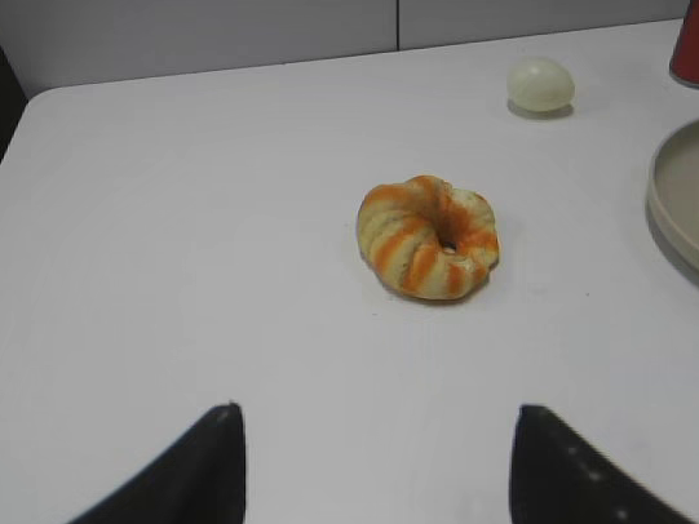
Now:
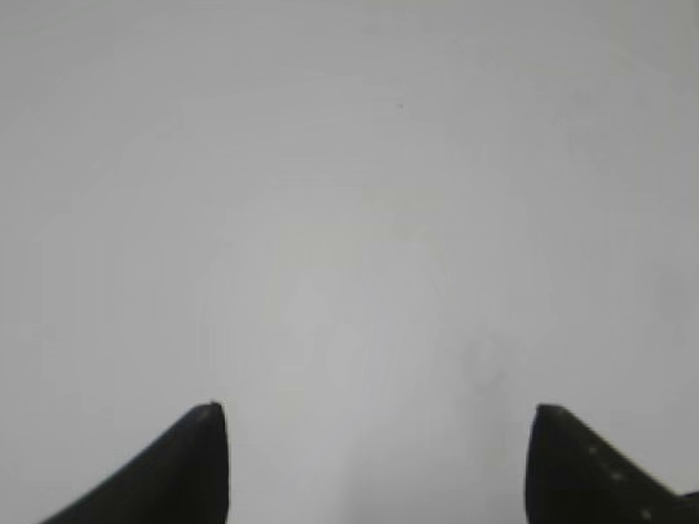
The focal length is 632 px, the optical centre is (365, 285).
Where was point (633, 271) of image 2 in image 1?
[593, 423]
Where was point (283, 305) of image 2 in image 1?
[288, 461]
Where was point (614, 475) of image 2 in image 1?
on the gripper
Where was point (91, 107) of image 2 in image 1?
[131, 309]
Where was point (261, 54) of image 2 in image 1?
[273, 268]
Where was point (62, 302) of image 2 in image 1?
[89, 467]
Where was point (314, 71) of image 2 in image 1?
[315, 278]
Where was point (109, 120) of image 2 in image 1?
[145, 318]
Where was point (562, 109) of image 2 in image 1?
[516, 300]
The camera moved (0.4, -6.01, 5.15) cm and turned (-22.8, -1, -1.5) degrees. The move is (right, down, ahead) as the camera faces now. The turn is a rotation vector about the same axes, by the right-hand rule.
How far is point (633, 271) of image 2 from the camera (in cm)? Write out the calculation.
Same point in image 1: (593, 423)
Lens distortion: small
Corrected for the turn = (593, 423) rotated by (22.8, 1, 1.5) degrees = (603, 174)
Shift in y = 174 - 271 = -97 px
Pixels from centre = 174 - 285 = -111 px
Depth = (focal length × move down - pixels from centre × move ahead) / shift = (632 × (-6.01) - (-111) × 5.15) / (-97) = (-3798.32 - (-571.65)) / (-97) = -3226.67 / (-97) = 33.3 cm
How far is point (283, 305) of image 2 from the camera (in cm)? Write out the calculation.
Same point in image 1: (288, 461)
Lens distortion: small
Corrected for the turn = (288, 461) rotated by (22.8, 1, 1.5) degrees = (300, 203)
Shift in y = 203 - 305 = -102 px
Pixels from centre = 203 - 285 = -82 px
Depth = (focal length × move down - pixels from centre × move ahead) / shift = (632 × (-6.01) - (-82) × 5.15) / (-102) = (-3798.32 - (-422.3)) / (-102) = -3376.02 / (-102) = 33.1 cm
